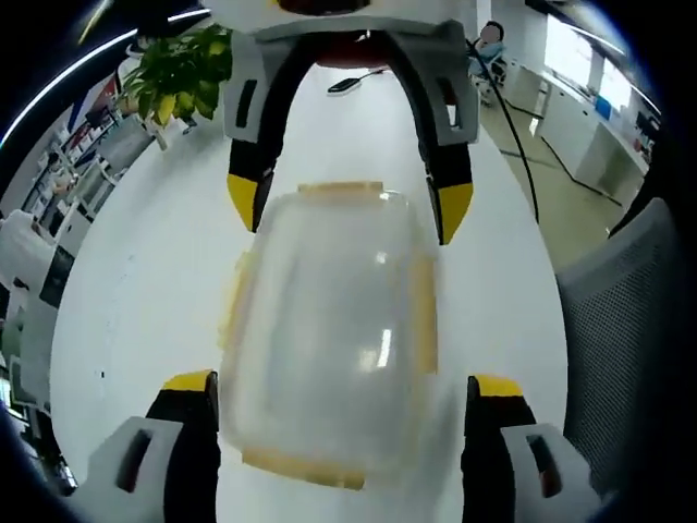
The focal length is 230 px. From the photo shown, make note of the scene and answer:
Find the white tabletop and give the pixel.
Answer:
[142,305]

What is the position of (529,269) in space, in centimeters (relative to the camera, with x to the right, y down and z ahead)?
(18.7, 0.0, 17.9)

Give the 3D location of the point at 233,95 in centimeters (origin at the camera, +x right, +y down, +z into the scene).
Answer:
(-5.3, -8.3, 7.7)

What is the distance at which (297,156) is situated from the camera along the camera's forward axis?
0.30 meters

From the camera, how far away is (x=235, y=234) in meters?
0.24

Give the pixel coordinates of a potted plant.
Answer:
[175,82]

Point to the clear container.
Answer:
[332, 332]

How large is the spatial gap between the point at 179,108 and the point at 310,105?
284mm

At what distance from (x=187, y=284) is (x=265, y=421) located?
0.571ft

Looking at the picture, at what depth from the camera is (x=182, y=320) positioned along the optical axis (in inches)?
7.94

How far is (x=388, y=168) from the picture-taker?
26.5 cm

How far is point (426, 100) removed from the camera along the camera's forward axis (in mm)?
78

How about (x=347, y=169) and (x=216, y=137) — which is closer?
(x=347, y=169)

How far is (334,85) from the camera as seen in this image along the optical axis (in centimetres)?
44.5

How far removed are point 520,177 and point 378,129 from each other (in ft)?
5.80

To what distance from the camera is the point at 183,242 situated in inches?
10.13

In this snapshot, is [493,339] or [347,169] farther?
[347,169]

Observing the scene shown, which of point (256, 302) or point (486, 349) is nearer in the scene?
point (486, 349)

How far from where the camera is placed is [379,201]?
0.23m

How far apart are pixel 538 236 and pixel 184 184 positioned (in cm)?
55.4
